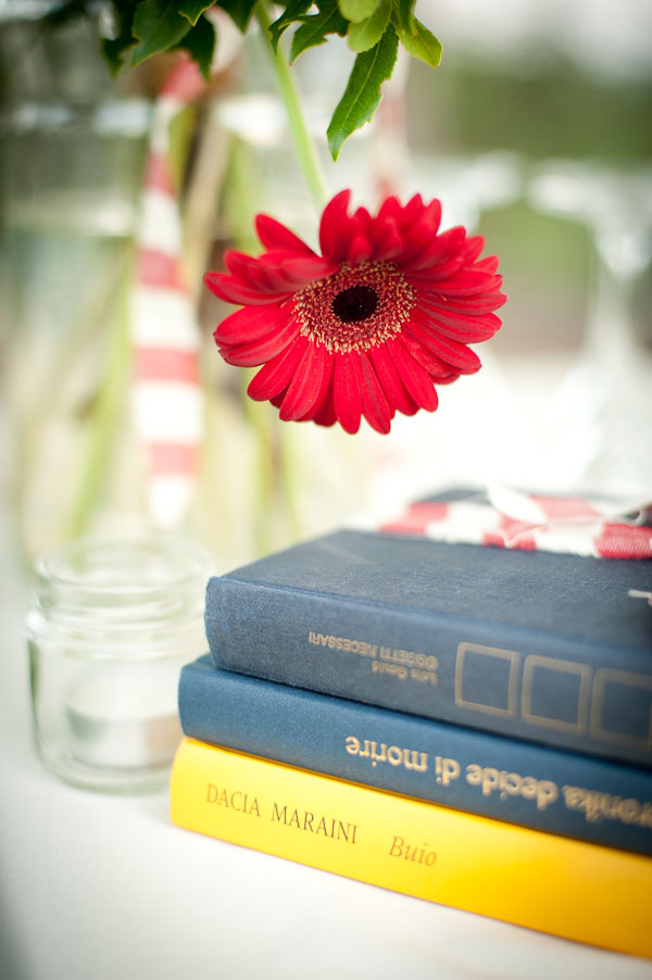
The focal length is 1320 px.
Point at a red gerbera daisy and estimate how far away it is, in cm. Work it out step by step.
Position in the image: (359, 312)
Edges: (215, 340), (500, 284)
Size in the image = √((500 - 215)² + (340 - 284)²) = 290 px
Real size ≈ 8.5 cm
Distance from the camera = focal length · real size / size in the image = 1320 · 8.5 / 290 = 38.7 cm
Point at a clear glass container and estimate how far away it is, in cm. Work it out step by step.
Position in the image: (114, 656)
Edges: (92, 787), (134, 539)
Size in the image = √((134 - 92)² + (787 - 539)²) = 252 px
Real size ≈ 8.3 cm
Distance from the camera = focal length · real size / size in the image = 1320 · 8.3 / 252 = 43.5 cm
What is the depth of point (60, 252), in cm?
58.4
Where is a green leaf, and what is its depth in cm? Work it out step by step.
Position in the image: (363, 90)
Edges: (330, 154), (393, 29)
Size in the image = √((393 - 330)² + (154 - 29)²) = 140 px
Real size ≈ 4.0 cm
Distance from the camera = focal length · real size / size in the image = 1320 · 4.0 / 140 = 37.7 cm
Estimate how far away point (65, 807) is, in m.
0.418
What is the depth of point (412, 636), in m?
0.364
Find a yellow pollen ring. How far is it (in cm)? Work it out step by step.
Position in the image: (359, 329)
Edges: (300, 323), (413, 291)
Size in the image = √((413 - 300)² + (323 - 291)²) = 117 px
Real size ≈ 3.5 cm
Distance from the camera = focal length · real size / size in the image = 1320 · 3.5 / 117 = 39.5 cm
